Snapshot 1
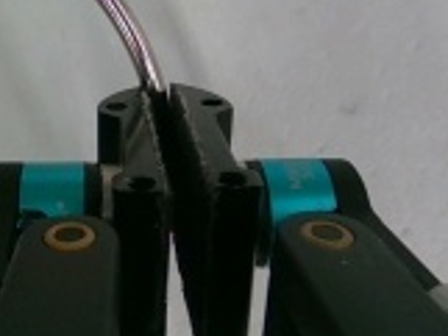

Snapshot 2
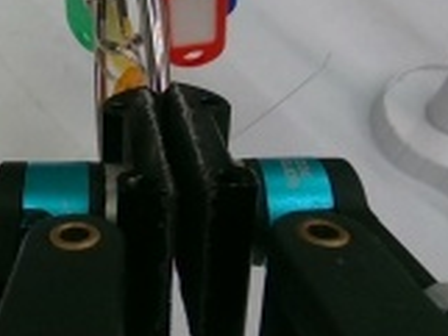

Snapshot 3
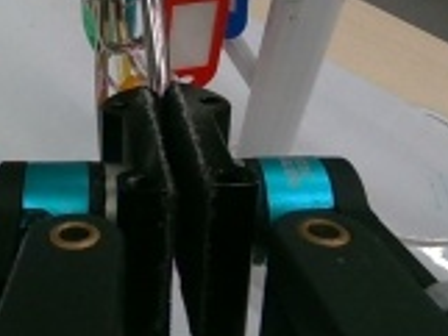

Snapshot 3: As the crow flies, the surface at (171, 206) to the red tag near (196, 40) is 11 cm.
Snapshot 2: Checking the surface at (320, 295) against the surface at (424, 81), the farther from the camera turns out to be the surface at (424, 81).
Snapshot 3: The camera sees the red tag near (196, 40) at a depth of 18 cm.
